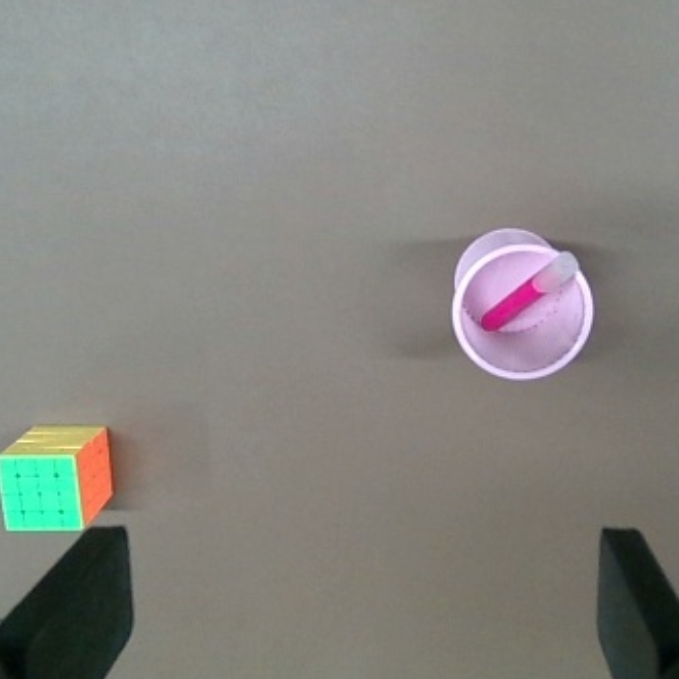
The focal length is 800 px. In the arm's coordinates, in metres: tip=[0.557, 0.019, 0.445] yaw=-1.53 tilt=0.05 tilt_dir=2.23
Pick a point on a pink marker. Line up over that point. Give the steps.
Pink marker: at (562, 268)
Where the gripper would land: (426, 290)
Error right in the image ≈ 0.088 m
Error up in the image ≈ 0.026 m
Image right, in the arm's axes = (cos(yaw), sin(yaw)) = (cos(-1.53), sin(-1.53)) = (0.041, -0.999)
Image up, in the arm's axes = (-sin(yaw), cos(yaw)) = (0.999, 0.041)
Move = error right · image right + error up · image up = 0.088 · (0.041, -0.999) + 0.026 · (0.999, 0.041) = (0.030, -0.087) m
New position = tip + move = (0.557, 0.019) + (0.030, -0.087) = (0.587, -0.068) m
Length of the move = √(0.030² + (-0.087)²) = 0.092 m
Lined up to begin with (within 0.02 m)? 0.092 ≥ 0.02, so no
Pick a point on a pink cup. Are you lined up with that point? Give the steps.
Pink cup: at (540, 342)
Where the gripper would land: (426, 290)
Error right in the image ≈ 0.082 m
Error up in the image ≈ -0.034 m
Image right, in the arm's axes = (cos(yaw), sin(yaw)) = (cos(-1.53), sin(-1.53)) = (0.041, -0.999)
Image up, in the arm's axes = (-sin(yaw), cos(yaw)) = (0.999, 0.041)
Move = error right · image right + error up · image up = 0.082 · (0.041, -0.999) + (-0.034) · (0.999, 0.041) = (-0.031, -0.083) m
New position = tip + move = (0.557, 0.019) + (-0.031, -0.083) = (0.526, -0.064) m
Length of the move = √((-0.031)² + (-0.083)²) = 0.089 m
Lined up (within 0.02 m)? 0.089 ≥ 0.02, so no
